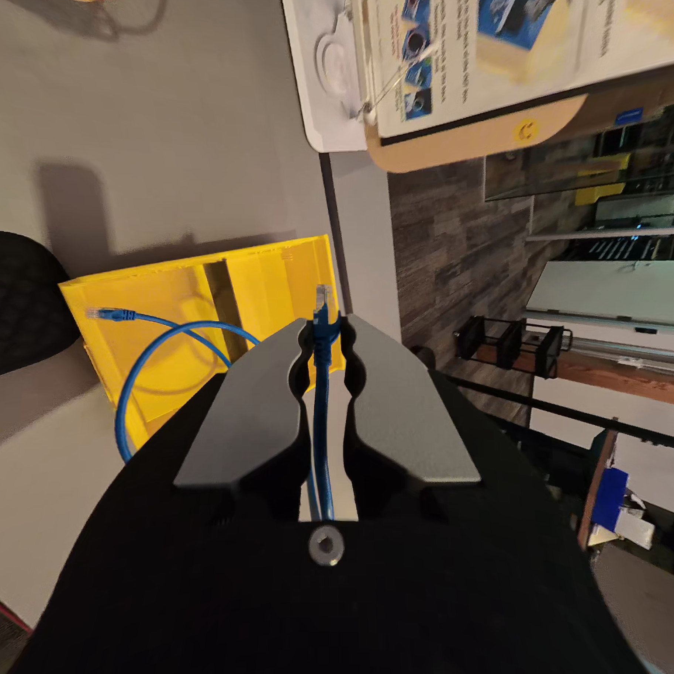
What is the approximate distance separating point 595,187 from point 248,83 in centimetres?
587.6

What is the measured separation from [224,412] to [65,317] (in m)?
0.34

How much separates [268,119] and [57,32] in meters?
0.23

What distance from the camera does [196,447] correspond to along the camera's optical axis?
0.07 m

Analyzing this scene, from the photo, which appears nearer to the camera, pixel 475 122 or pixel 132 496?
pixel 132 496

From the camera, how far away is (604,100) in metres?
2.09

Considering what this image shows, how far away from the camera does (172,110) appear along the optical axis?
346mm

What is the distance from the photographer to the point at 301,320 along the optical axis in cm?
12.5

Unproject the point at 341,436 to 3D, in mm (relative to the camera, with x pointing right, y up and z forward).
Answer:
(7, -235, 697)

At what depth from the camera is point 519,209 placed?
314.7 cm

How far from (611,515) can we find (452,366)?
4.414 feet

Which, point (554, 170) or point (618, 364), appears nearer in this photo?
point (618, 364)

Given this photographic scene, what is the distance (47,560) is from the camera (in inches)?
13.36

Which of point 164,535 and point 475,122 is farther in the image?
point 475,122

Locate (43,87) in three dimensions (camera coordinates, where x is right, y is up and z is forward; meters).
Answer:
(-0.277, 0.233, 0.274)

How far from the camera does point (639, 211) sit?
4856 mm

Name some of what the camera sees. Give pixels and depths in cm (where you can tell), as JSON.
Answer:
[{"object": "blue ethernet cord", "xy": [322, 371]}, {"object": "open yellow bin", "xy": [161, 298], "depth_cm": 37.0}]

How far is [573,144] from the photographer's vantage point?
3619 millimetres
